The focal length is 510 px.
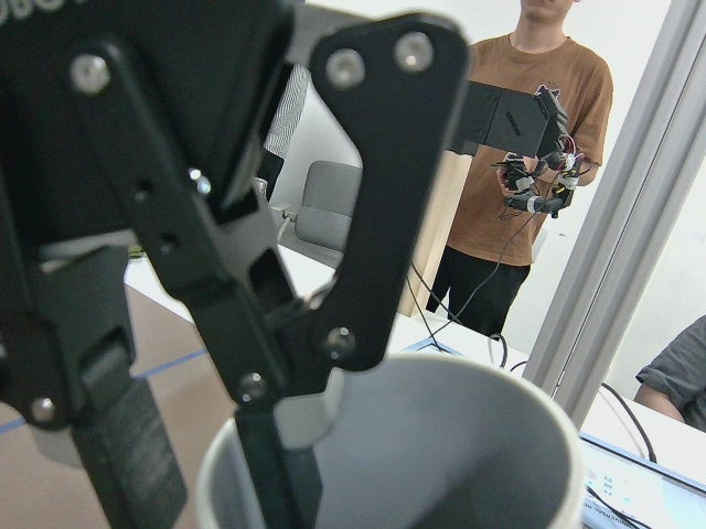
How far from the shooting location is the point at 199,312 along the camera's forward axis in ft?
0.312

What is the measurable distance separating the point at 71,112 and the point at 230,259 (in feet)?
0.115

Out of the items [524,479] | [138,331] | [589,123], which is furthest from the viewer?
[589,123]

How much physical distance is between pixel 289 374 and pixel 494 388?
6.9 centimetres

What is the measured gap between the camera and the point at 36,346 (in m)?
0.101

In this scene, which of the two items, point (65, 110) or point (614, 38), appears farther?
point (614, 38)

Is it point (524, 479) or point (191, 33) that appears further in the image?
point (524, 479)

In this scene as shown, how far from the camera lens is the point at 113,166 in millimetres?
83

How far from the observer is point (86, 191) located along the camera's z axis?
90 mm

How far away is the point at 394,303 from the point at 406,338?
1017 mm

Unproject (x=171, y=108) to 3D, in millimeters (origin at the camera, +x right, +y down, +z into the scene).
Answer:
(-30, -25, 84)

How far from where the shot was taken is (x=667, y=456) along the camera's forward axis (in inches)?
35.33

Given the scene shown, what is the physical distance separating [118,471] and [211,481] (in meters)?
0.023

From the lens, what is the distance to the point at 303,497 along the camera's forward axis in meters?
0.118

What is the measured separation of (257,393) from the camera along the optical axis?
0.101 m

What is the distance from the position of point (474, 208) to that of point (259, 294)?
1.436 meters

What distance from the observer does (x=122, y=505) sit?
115 mm

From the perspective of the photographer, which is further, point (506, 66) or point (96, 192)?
point (506, 66)

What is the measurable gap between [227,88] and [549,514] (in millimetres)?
124

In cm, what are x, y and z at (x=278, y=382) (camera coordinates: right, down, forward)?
(-1.5, 2.4, 10.0)

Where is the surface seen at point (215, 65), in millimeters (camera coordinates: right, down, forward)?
(-22, -31, 80)

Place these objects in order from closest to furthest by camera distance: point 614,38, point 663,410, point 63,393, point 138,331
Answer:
point 63,393 → point 138,331 → point 663,410 → point 614,38

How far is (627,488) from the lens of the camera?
0.732m
